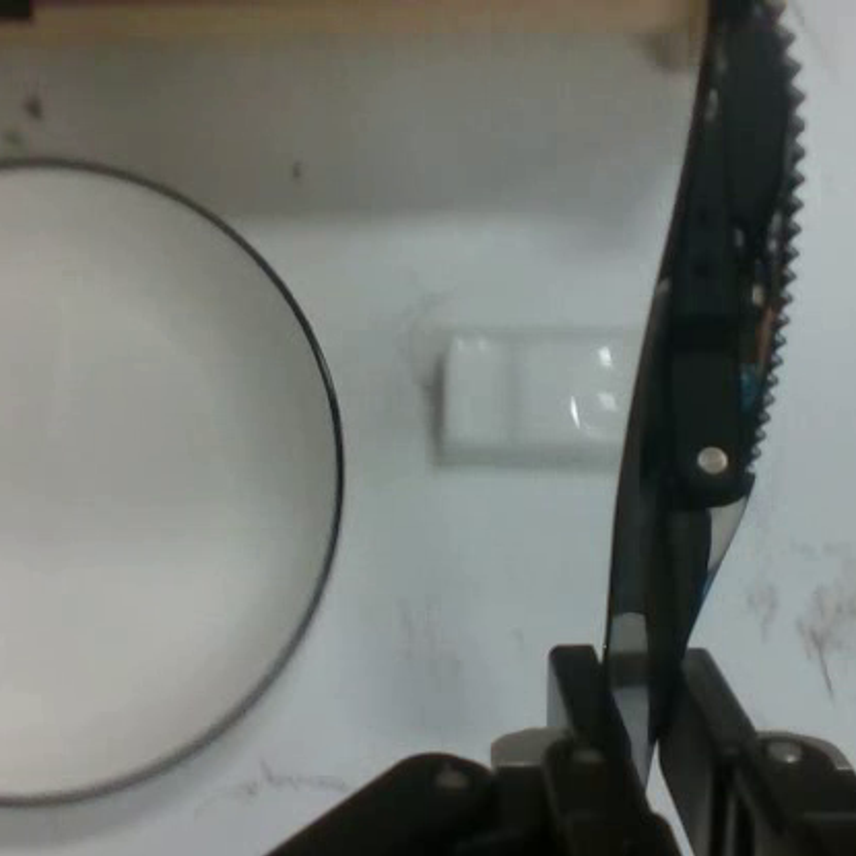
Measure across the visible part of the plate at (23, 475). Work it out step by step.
Actual size ≈ 17.8 cm
Edges: (54, 159), (54, 801)
Size in the image = 801 − 159 = 642 px
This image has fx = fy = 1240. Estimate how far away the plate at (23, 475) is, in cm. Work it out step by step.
Distance = focal length × actual size ÷ size in the image = 1240 × 17.8 ÷ 642 = 34.4 cm
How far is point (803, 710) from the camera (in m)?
0.35
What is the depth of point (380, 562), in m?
0.36
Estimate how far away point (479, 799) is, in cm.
12.9
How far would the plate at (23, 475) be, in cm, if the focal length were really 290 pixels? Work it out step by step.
Distance = focal length × actual size ÷ size in the image = 290 × 17.8 ÷ 642 = 8.0 cm
